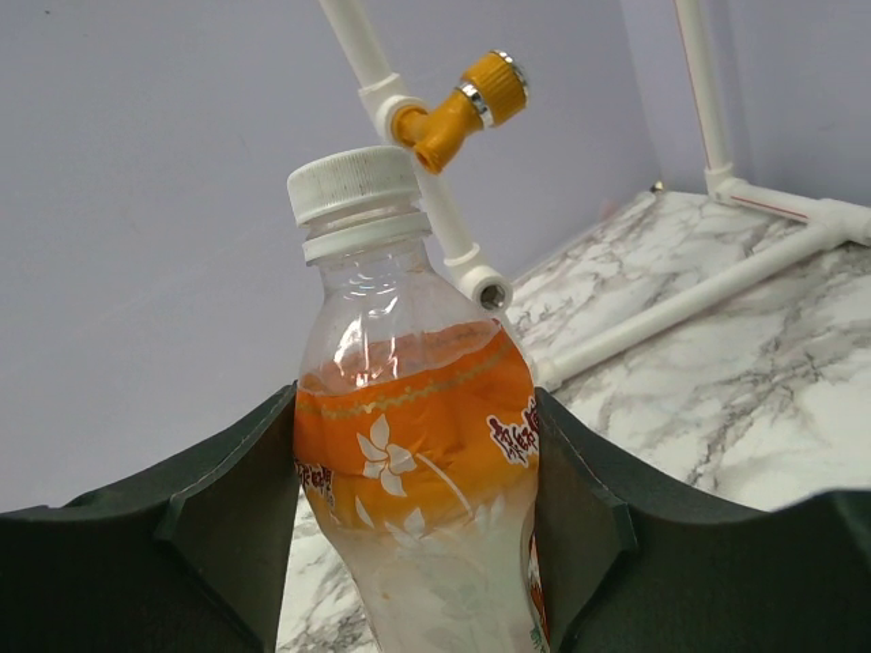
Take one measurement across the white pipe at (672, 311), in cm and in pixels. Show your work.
Physical size ≈ 33.2 cm
Edge pixels: (541, 377), (836, 230)
Apparent size = √((836 - 541)² + (377 - 230)²) = 330 px
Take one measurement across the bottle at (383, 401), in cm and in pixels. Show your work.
Physical size ≈ 5.5 cm
Edge pixels: (295, 405), (533, 396)
Apparent size = √((533 - 295)² + (405 - 396)²) = 238 px
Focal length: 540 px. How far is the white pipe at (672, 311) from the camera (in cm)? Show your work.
Distance from the camera = focal length × physical size / apparent size = 540 × 33.2 / 330 = 54.3 cm
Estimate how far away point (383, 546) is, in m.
0.107
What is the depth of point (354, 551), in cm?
11.2
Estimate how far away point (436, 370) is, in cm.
11.1
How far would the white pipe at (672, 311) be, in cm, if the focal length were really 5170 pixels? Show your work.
Distance from the camera = focal length × physical size / apparent size = 5170 × 33.2 / 330 = 520.1 cm
